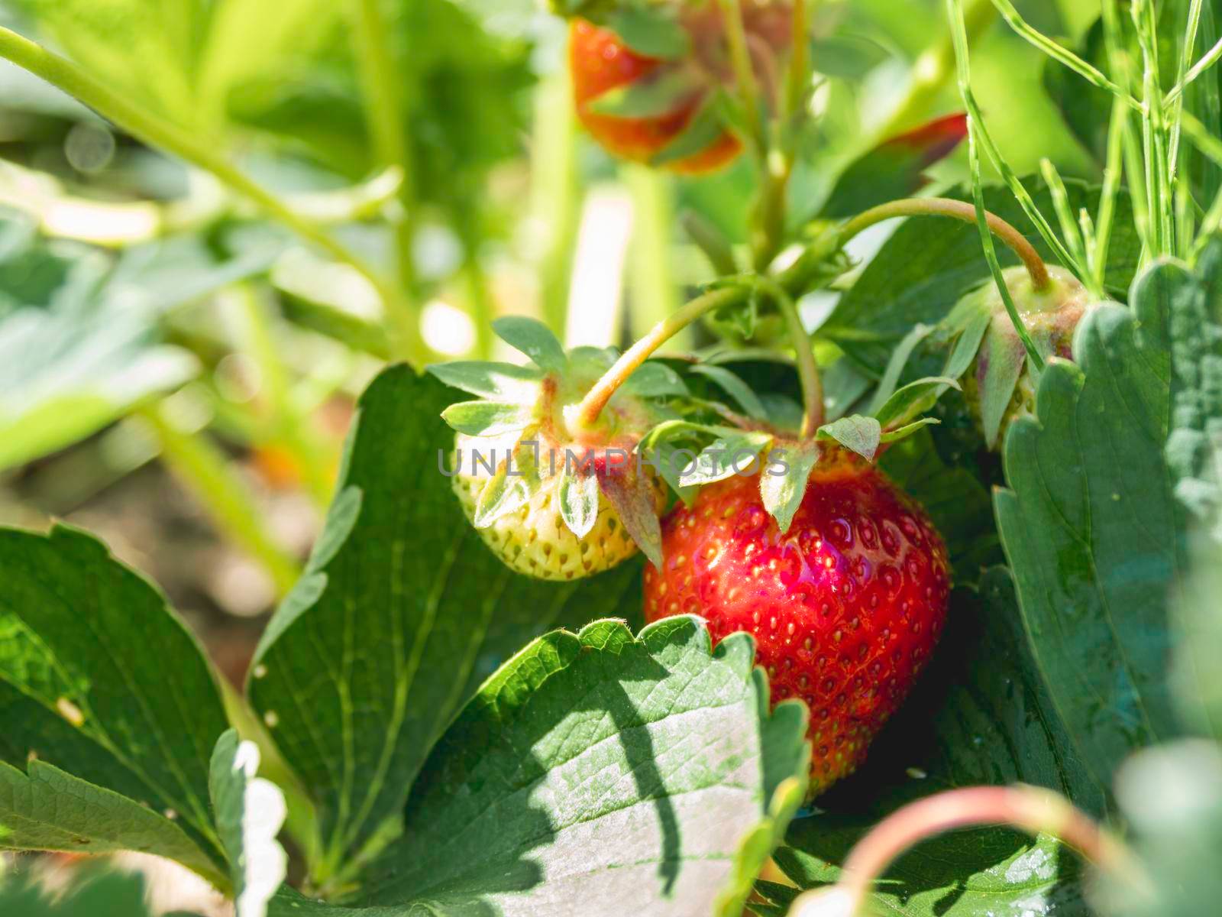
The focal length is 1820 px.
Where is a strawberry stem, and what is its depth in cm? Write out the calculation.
Position in the image: (708, 305)
Edges: (578, 405), (837, 248)
Apparent size = √((837 − 578)² + (405 − 248)²) = 303 px
Real size ≈ 3.0 cm
Depth = focal length × real size ÷ apparent size = 1820 × 3.0 ÷ 303 = 18.0 cm
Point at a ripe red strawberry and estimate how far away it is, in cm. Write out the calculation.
Position in the image: (814, 596)
Edges: (702, 490), (912, 684)
Apparent size = √((912 − 702)² + (684 − 490)²) = 286 px
Real size ≈ 2.8 cm
Depth = focal length × real size ÷ apparent size = 1820 × 2.8 ÷ 286 = 17.8 cm
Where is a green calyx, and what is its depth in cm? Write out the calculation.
Position in the image: (786, 445)
Edges: (661, 472), (957, 387)
Apparent size = √((957 − 661)² + (472 − 387)²) = 308 px
Real size ≈ 3.0 cm
Depth = focal length × real size ÷ apparent size = 1820 × 3.0 ÷ 308 = 17.7 cm
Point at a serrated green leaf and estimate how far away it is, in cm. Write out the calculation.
Position in the image: (1101, 523)
Edges: (1097, 776), (1109, 307)
Apparent size = √((1109 − 1097)² + (776 − 307)²) = 469 px
Real size ≈ 4.1 cm
Depth = focal length × real size ÷ apparent size = 1820 × 4.1 ÷ 469 = 15.9 cm
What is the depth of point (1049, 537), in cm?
15.8
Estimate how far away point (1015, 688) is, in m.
0.18
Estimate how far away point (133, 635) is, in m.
0.20
